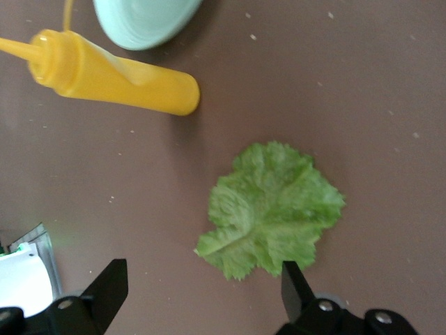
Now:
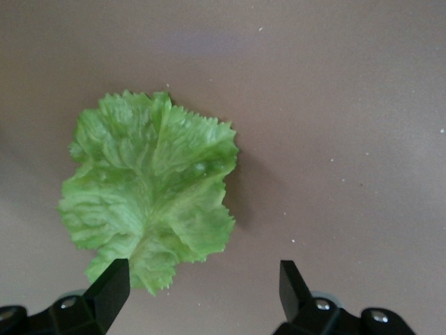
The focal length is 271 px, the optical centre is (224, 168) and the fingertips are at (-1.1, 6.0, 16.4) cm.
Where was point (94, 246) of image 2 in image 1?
[217, 224]
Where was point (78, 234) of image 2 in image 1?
[213, 211]
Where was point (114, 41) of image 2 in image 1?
[297, 113]
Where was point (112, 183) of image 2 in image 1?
[246, 192]
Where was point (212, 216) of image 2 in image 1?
[302, 247]
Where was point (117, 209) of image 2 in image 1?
[242, 210]
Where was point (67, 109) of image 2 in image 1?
[245, 136]
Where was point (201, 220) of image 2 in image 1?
[292, 246]
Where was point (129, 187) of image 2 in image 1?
[254, 200]
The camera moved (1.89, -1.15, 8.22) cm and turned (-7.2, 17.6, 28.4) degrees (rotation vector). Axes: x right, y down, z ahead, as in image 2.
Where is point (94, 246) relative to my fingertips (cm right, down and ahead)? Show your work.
Same point in image 1: (217, 224)
Lens distortion: small
Corrected for the turn = (217, 224) rotated by (7.2, -17.6, -28.4) degrees = (155, 209)
Disparity in x = 155 - 94 = 61 px
Pixels from centre = 155 - 224 = -69 px
Depth = (focal length * move right - pixels from centre * move ahead) / disparity = (271 * 1.89 - (-69) * 8.22) / 61 = (512.19 - (-567.18)) / 61 = 1079.37 / 61 = 17.7 cm
Right of the camera = (x - centre x) * depth / focal length = (94 - 224) * 17.7 / 271 = -8.5 cm
Down from the camera = (y - centre y) * depth / focal length = (246 - 168) * 17.7 / 271 = 5.1 cm
Offset = (right, down, depth) - fingertips = (-8.5, 5.1, 17.7) - (-1.1, 6.0, 16.4) = (-7.4, -0.9, 1.3) cm
Between the fingers? no
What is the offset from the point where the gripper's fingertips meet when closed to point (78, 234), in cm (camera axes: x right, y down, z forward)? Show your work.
Same point in image 1: (213, 211)
Lens distortion: small
Corrected for the turn = (213, 211) rotated by (7.2, -17.6, -28.4) degrees = (145, 200)
Disparity in x = 145 - 78 = 67 px
Pixels from centre = 145 - 224 = -79 px
Depth = (focal length * move right - pixels from centre * move ahead) / disparity = (271 * 1.89 - (-79) * 8.22) / 67 = (512.19 - (-649.38)) / 67 = 1161.57 / 67 = 17.3 cm
Right of the camera: about -9.5 cm
Down from the camera: about 4.2 cm
Offset = (right, down, depth) - fingertips = (-9.5, 4.2, 17.3) - (-1.1, 6.0, 16.4) = (-8.4, -1.8, 0.9) cm
Between the fingers? no
